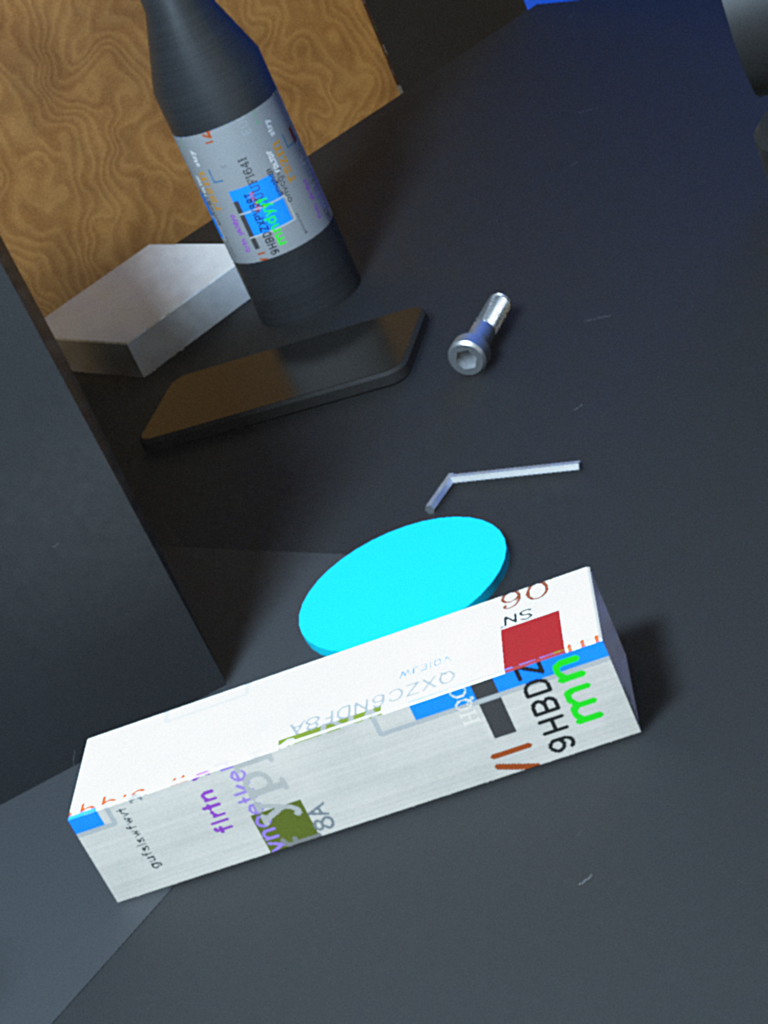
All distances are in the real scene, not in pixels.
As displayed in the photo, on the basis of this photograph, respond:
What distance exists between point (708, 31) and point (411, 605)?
0.598 meters

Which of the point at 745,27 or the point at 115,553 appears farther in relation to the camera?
the point at 745,27

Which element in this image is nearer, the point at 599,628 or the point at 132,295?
the point at 599,628

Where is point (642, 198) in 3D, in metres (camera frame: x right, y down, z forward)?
(0.133, -0.162, 0.983)

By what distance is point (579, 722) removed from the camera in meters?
0.596

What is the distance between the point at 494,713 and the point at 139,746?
12.4cm

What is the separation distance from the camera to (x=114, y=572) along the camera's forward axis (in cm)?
69.8

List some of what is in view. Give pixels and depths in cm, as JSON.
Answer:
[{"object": "box", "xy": [148, 309], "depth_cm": 107.2}, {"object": "phone", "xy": [287, 380], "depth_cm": 94.1}]

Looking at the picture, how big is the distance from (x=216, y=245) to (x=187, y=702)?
1.510ft

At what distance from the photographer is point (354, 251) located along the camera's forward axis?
1.089 meters

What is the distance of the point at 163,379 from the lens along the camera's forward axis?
103.6 centimetres

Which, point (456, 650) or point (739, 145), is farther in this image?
point (739, 145)

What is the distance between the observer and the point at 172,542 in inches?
33.66

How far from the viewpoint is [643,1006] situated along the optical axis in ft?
1.637

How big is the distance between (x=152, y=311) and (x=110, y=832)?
0.500 meters

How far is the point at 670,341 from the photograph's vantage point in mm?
828

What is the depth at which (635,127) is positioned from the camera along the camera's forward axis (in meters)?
1.079

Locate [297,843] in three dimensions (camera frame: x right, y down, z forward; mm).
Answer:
(-28, 108, 620)
